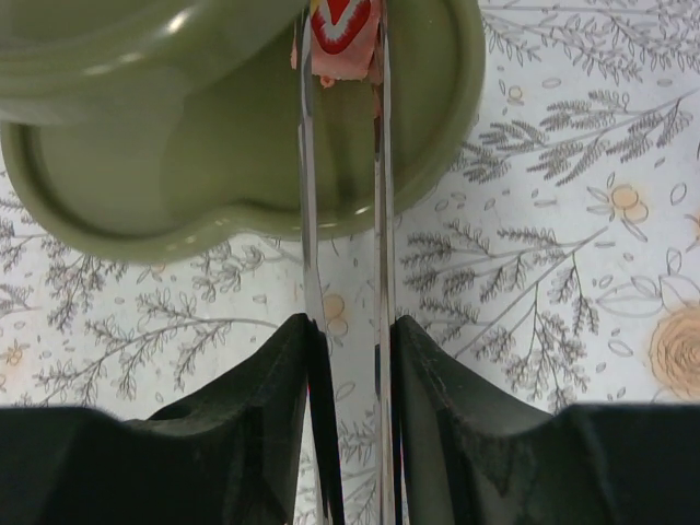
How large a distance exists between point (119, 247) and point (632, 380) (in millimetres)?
241

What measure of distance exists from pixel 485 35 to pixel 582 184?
0.266ft

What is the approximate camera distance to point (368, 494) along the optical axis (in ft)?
0.68

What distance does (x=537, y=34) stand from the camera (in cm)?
21.9

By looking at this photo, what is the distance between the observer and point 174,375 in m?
0.23

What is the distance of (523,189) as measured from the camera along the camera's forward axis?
0.21 metres

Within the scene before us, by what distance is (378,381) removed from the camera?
209 millimetres

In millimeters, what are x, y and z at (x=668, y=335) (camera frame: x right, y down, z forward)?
(133, 30, 194)

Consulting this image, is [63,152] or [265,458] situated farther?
[63,152]

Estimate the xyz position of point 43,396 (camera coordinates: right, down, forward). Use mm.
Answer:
(-160, 70, 245)

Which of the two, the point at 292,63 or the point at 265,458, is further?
the point at 292,63

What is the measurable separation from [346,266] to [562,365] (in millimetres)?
104

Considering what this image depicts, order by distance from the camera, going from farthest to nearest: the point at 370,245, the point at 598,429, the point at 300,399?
the point at 370,245 > the point at 300,399 > the point at 598,429

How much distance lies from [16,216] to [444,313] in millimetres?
238

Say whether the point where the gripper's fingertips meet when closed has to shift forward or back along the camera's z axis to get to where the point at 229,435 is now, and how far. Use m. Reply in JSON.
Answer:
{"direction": "back", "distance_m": 0.091}

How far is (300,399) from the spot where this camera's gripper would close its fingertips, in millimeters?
38

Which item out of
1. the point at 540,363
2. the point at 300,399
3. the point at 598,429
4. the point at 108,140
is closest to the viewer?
the point at 598,429

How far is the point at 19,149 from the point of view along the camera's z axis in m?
0.25

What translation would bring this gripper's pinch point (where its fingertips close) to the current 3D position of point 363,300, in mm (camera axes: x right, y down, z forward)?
(6, -3, 70)

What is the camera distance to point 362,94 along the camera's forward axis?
0.22m

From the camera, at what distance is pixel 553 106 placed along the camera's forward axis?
21.4cm

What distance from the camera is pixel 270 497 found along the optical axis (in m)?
0.08

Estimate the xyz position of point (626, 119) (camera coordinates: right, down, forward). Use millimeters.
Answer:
(122, -63, 207)

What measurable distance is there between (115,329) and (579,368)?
0.728ft

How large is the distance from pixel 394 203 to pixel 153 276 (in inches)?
5.02

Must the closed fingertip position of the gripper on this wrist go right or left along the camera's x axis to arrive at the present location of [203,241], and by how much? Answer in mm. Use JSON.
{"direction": "left", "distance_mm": 71}

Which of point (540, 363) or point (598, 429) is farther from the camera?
point (540, 363)
